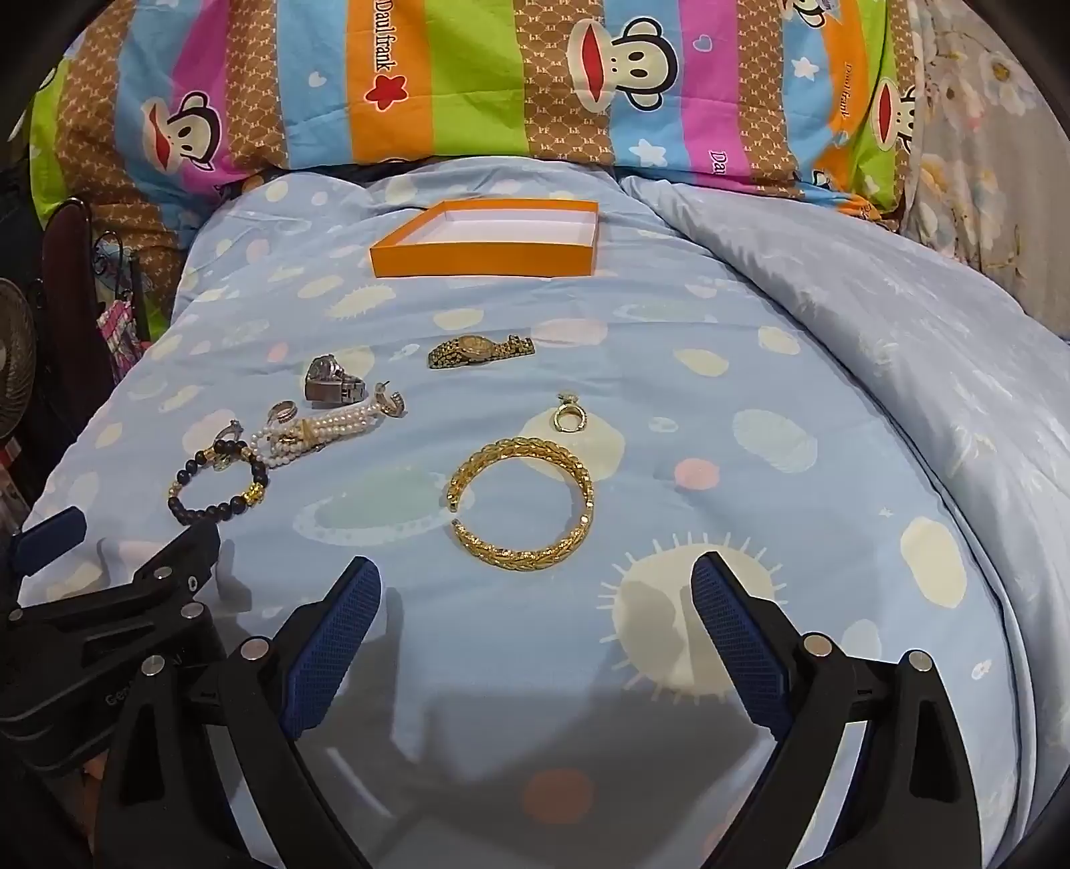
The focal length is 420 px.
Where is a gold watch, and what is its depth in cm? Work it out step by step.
Pixel: (459, 351)
Edges: (428, 355), (532, 341)
Size in pixels = sqrt((532 - 428)^2 + (355 - 341)^2) = 105 px
True size: about 6.3 cm
Depth = focal length * true size / size in pixels = 420 * 6.3 / 105 = 25.2 cm
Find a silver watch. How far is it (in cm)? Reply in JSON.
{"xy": [328, 384], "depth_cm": 20.6}
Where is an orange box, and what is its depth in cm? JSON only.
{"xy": [495, 224], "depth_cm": 46.0}
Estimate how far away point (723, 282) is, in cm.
33.5
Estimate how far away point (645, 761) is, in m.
0.092
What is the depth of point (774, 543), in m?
0.142
